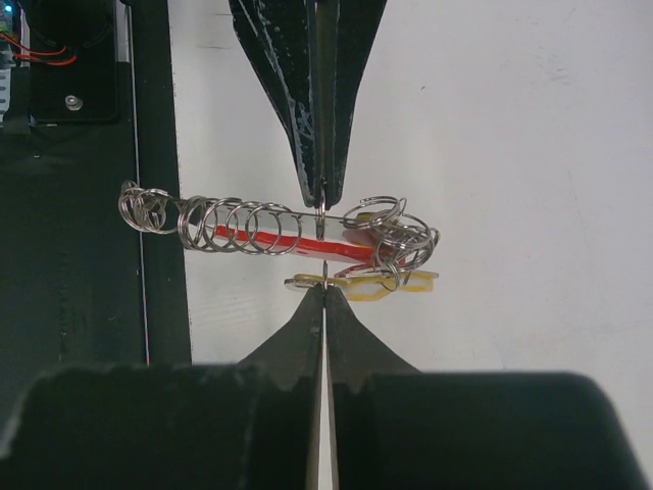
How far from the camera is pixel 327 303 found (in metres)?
0.125

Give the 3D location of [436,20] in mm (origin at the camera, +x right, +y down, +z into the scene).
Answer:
(131, -277, 476)

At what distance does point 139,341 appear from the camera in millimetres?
329

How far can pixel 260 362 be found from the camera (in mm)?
80

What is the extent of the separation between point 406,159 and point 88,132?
1.006 ft

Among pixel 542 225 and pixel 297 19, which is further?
pixel 542 225

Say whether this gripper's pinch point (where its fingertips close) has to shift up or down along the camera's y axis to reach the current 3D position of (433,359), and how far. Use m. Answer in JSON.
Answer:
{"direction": "down", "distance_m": 0.089}

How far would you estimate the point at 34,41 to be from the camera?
35.6cm

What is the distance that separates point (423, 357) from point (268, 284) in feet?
0.544

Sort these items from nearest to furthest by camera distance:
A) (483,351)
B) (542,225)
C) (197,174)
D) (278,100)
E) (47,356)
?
1. (278,100)
2. (47,356)
3. (197,174)
4. (483,351)
5. (542,225)

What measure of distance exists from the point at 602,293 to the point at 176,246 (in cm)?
46.4

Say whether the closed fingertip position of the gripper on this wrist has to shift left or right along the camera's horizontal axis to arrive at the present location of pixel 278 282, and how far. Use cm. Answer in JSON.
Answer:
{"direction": "left", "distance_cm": 4.4}

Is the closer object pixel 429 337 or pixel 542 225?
pixel 429 337

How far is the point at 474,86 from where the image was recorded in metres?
0.467

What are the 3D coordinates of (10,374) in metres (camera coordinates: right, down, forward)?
(-0.241, 0.094, 0.300)

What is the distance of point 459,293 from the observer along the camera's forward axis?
408 mm

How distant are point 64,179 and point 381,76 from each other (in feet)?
1.088

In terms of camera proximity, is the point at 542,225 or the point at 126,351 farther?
the point at 542,225

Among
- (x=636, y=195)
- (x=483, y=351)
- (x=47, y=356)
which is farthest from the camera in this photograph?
(x=636, y=195)

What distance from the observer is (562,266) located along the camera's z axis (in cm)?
44.5

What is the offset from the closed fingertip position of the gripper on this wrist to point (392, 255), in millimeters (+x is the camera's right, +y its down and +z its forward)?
(28, -15, 13)

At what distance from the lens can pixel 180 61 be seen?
15.42 inches

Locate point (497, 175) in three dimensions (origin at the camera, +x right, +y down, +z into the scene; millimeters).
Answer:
(192, -85, 449)

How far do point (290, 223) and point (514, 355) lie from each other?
348 millimetres

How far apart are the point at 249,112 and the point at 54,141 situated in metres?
0.173

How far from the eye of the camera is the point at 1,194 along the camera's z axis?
324 millimetres

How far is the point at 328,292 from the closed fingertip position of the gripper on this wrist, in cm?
1.2
